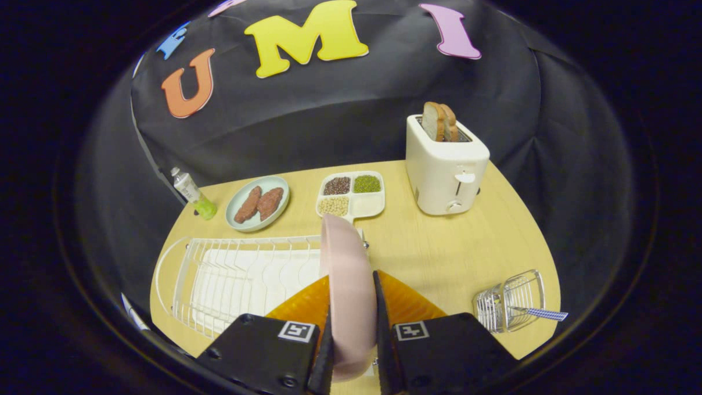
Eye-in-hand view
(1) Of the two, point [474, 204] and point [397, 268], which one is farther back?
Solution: point [474, 204]
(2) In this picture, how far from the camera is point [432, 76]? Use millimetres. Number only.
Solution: 414
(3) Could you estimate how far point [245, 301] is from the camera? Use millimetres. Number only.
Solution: 278
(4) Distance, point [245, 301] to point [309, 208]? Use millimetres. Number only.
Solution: 308
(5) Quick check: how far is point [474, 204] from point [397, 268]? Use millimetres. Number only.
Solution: 263
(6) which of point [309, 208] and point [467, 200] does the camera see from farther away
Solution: point [309, 208]
